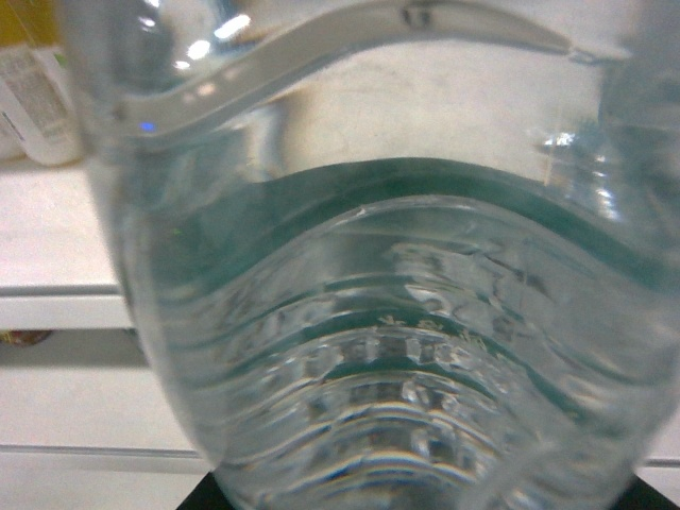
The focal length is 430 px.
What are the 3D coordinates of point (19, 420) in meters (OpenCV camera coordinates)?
(-0.429, 0.203, 0.548)

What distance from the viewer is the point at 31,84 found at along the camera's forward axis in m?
0.342

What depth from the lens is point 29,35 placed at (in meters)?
0.315

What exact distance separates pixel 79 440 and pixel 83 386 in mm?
81

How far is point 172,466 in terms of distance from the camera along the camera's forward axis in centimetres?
50.2

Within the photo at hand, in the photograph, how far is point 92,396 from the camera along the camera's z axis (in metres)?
0.562

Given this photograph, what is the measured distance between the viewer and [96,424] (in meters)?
0.533

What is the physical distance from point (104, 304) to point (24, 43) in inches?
8.69

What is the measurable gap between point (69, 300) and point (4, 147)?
0.761 ft

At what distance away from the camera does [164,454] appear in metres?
0.502

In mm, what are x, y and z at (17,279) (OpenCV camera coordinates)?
(-227, 11, 288)

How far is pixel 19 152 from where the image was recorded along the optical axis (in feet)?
1.340

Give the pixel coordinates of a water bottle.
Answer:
[372,320]

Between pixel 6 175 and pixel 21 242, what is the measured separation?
0.414 feet

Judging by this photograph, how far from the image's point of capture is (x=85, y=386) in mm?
575
